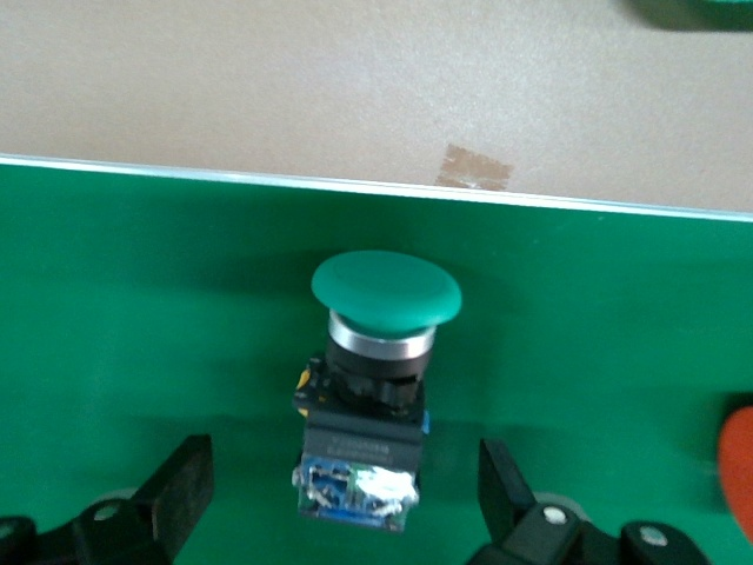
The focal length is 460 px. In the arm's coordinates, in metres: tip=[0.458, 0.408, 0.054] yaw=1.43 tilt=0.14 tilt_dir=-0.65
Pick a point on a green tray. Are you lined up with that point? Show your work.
Green tray: at (162, 320)
Spot straight below the gripper: (349, 450)
Gap right in the picture ≈ -0.058 m
Gap up in the picture ≈ 0.051 m
Picture right, in the arm's axes = (cos(yaw), sin(yaw)) = (cos(1.43), sin(1.43)) = (0.140, 0.990)
Picture up, in the arm's axes = (-sin(yaw), cos(yaw)) = (-0.990, 0.140)
Move = gap right × picture right + gap up × picture up = -0.058 × (0.140, 0.990) + 0.051 × (-0.990, 0.140) = (-0.059, -0.050) m
Target = tip + move = (0.458, 0.408) + (-0.059, -0.050) = (0.399, 0.358) m
Length of the move = √((-0.059)² + (-0.050)²) = 0.077 m
Lined up (within 0.02 m)? 0.077 ≥ 0.02, so no
